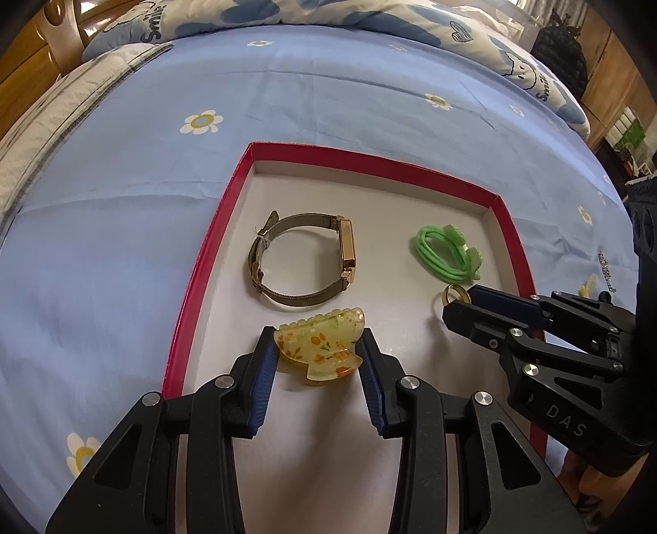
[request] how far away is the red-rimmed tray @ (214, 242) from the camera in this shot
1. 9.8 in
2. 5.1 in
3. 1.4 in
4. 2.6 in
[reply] 2. 5.1 in
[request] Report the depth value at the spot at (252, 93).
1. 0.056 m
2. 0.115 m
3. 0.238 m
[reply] 3. 0.238 m
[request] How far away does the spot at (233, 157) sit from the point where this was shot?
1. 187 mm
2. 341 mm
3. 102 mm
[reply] 1. 187 mm
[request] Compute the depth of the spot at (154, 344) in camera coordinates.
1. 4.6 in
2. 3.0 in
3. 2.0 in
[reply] 1. 4.6 in
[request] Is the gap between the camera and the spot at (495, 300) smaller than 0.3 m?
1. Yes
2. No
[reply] 1. Yes
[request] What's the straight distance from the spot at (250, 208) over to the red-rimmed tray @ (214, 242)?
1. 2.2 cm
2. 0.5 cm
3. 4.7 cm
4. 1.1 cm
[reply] 3. 4.7 cm
